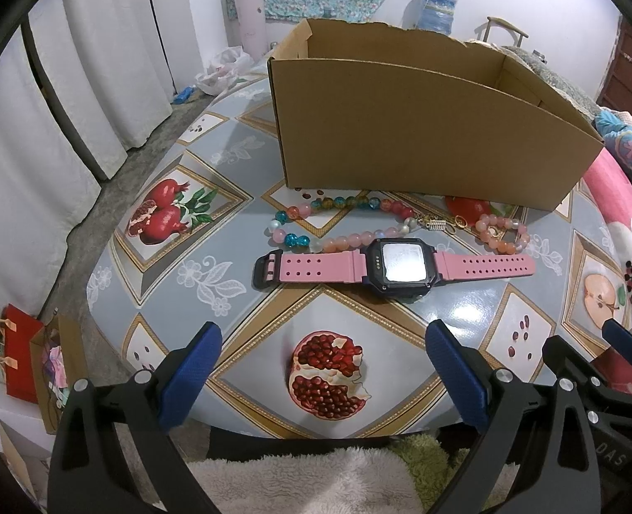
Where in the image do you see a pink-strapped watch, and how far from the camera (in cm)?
(399, 266), 15.9 cm

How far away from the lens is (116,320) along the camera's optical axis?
165 mm

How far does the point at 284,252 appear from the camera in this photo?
18.5cm

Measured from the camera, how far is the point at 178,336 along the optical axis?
0.159 m

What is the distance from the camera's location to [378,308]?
6.37 inches

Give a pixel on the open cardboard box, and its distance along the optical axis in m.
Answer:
(422,143), 0.165 m

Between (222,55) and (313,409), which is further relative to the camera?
(222,55)

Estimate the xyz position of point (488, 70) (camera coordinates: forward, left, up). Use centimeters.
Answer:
(24.1, -26.0, 28.5)

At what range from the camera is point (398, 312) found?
0.524 ft

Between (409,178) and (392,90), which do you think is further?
(409,178)

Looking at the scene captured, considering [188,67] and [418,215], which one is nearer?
[418,215]

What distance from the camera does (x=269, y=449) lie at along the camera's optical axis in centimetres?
14.6

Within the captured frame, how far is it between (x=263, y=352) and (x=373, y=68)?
0.189 metres

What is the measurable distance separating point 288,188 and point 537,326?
245 millimetres

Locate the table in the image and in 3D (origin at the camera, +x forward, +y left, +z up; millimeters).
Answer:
(165, 255), at (189, 128, 1)

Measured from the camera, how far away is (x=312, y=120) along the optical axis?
15.5 cm

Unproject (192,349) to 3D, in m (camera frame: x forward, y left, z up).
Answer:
(0.083, 0.046, -0.034)

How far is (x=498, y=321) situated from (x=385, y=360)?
0.305 feet

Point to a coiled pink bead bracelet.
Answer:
[503, 234]

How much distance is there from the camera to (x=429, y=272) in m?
0.156

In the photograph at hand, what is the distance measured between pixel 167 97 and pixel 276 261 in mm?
1853
